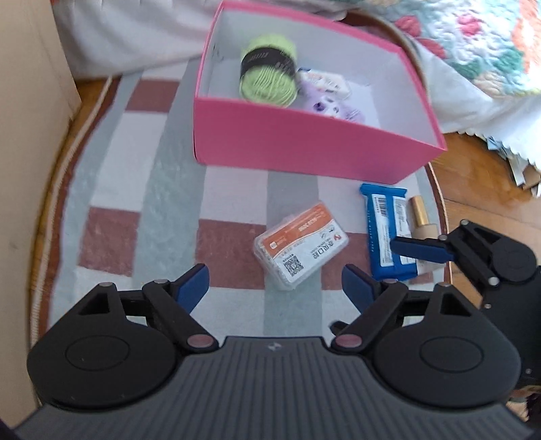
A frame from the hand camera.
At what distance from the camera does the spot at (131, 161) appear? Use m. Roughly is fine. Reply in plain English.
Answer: Along the camera's viewing axis, the spot at (131, 161) is 0.25 m out.
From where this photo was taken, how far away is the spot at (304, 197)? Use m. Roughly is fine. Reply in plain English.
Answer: The depth of the spot at (304, 197) is 0.29 m.
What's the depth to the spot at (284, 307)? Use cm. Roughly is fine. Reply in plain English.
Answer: Measured from the camera, the spot at (284, 307) is 24 cm away.
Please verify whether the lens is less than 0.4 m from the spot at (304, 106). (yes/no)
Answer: yes
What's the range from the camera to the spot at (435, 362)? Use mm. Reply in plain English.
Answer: The distance between the lens and the spot at (435, 362) is 43 mm.
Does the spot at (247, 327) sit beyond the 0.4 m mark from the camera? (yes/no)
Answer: no
